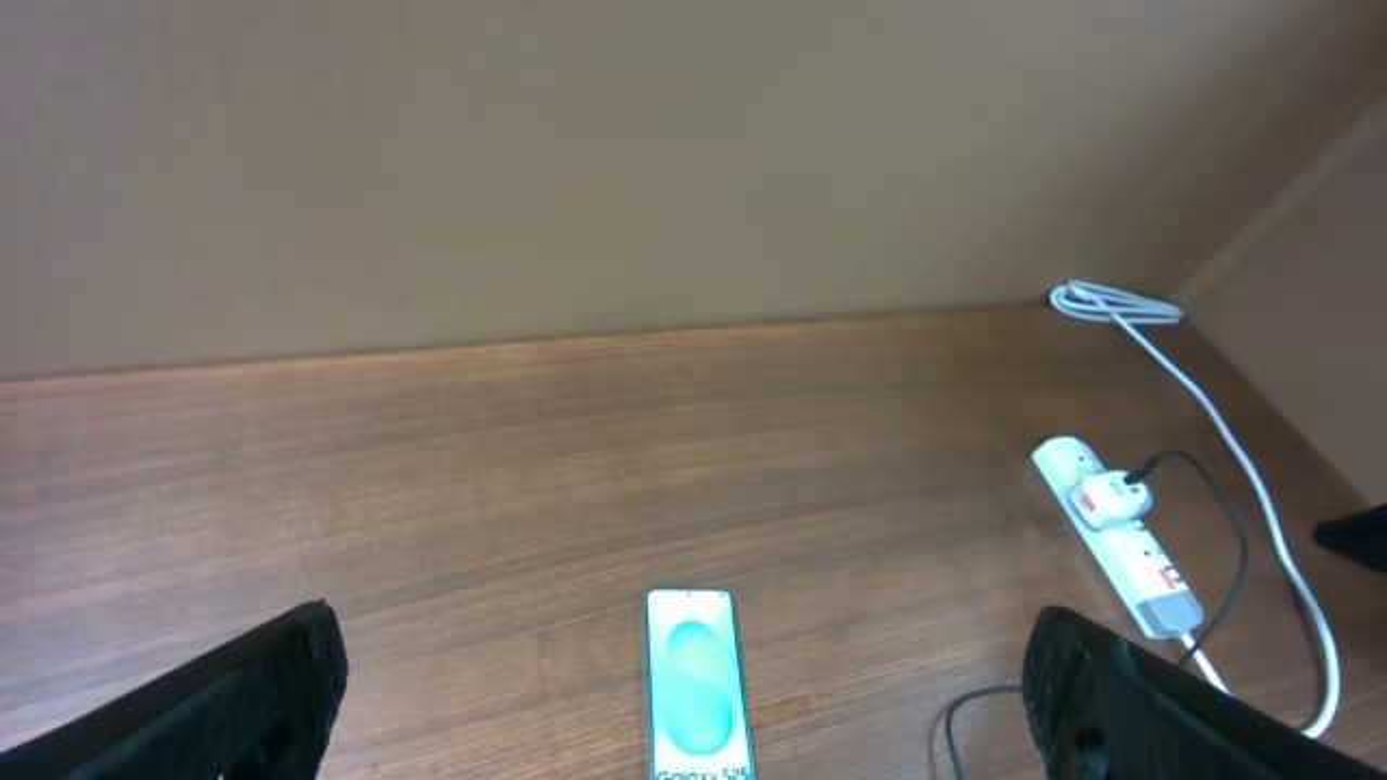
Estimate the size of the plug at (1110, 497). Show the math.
Physical size ≈ 6.3 cm
Edge pixels: (1078, 508), (1144, 487)
Size in pixels = √((1144 − 1078)² + (508 − 487)²) = 69 px
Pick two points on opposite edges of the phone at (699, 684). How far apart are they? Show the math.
Physical size ≈ 6.7 cm
Edge pixels: (650, 686), (741, 683)
Size in pixels = √((741 − 650)² + (686 − 683)²) = 91 px
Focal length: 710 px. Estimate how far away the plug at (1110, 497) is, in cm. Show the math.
Distance = focal length × physical size ÷ size in pixels = 710 × 6.3 ÷ 69 = 64.8 cm
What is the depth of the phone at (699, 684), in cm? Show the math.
Distance = focal length × physical size ÷ size in pixels = 710 × 6.7 ÷ 91 = 52.3 cm
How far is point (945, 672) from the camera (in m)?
0.562
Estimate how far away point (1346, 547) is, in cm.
54.0
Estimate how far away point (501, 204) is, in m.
0.549
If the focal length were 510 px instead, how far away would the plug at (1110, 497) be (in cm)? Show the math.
Distance = focal length × physical size ÷ size in pixels = 510 × 6.3 ÷ 69 = 46.6 cm
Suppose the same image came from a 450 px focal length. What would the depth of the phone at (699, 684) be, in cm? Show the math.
Distance = focal length × physical size ÷ size in pixels = 450 × 6.7 ÷ 91 = 33.1 cm
